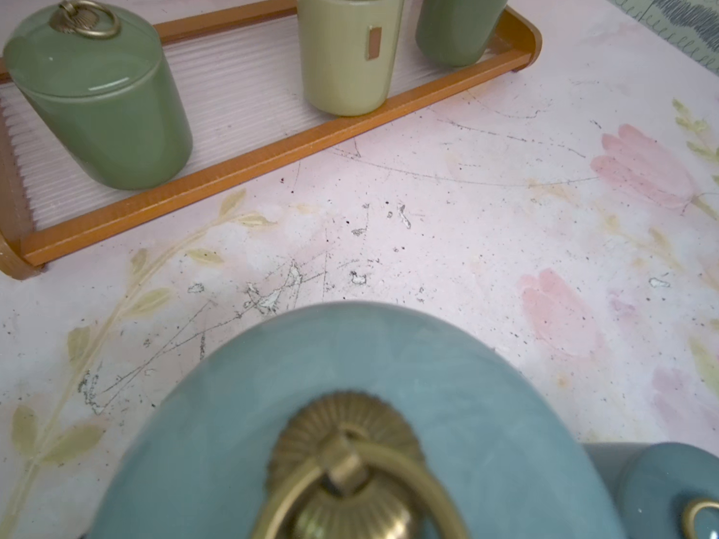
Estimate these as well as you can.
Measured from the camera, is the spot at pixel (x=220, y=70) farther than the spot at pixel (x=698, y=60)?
nope
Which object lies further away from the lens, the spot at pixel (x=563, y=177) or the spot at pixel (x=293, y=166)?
I think the spot at pixel (x=563, y=177).
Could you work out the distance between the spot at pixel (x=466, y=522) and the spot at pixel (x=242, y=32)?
roughly 40.0 centimetres
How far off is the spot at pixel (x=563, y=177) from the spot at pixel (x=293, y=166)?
~25.4 centimetres
